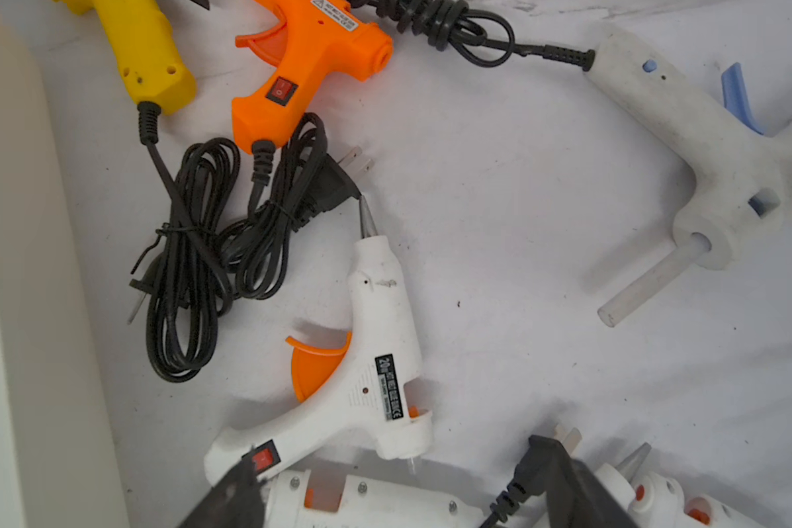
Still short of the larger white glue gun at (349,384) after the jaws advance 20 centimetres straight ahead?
no
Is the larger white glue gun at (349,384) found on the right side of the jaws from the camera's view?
no
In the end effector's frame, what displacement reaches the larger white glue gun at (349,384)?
left: 3.2 centimetres / down: 7.2 centimetres / forward: 10.1 centimetres
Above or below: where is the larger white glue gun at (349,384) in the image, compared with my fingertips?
above
